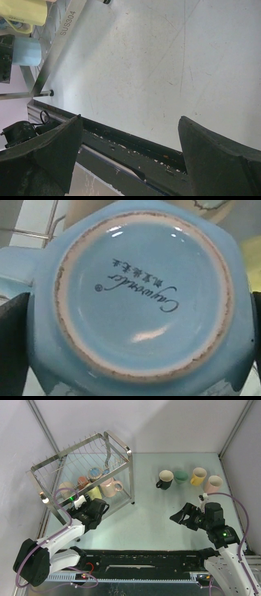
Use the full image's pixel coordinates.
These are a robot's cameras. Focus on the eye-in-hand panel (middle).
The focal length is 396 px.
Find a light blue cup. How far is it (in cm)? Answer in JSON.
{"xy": [144, 288], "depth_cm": 10.5}
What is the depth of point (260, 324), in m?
0.114
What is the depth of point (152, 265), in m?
0.108
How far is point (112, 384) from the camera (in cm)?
9.6
